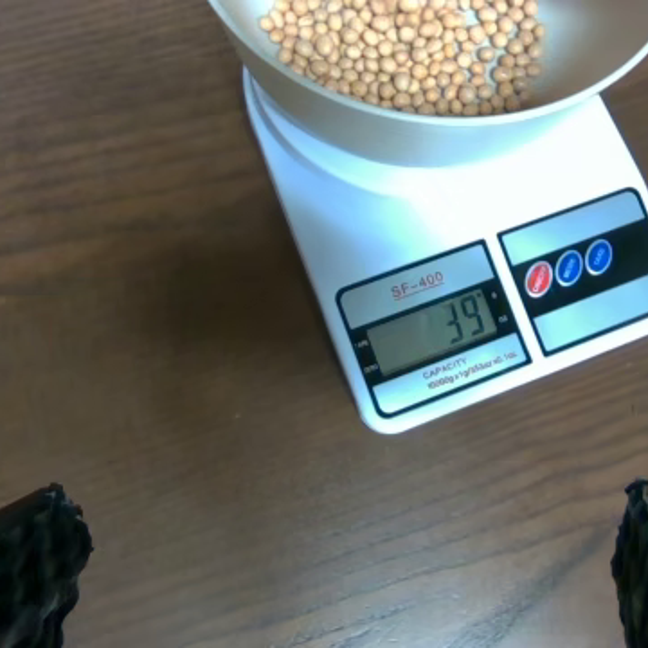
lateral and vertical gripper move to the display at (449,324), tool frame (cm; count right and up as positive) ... (3.9, -3.3)
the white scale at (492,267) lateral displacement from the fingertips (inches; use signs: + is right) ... 2.3
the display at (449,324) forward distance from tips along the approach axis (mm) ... 145
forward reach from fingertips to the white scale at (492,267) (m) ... 0.159
